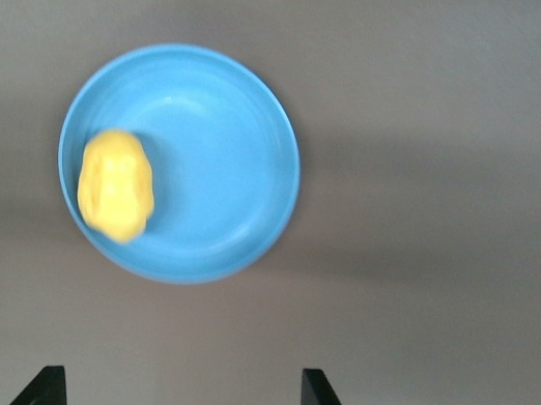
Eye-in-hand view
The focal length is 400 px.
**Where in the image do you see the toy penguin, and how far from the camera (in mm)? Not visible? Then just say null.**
null

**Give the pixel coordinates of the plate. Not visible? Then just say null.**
(x=231, y=148)

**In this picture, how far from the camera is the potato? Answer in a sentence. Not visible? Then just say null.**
The potato sits about 302 mm away.

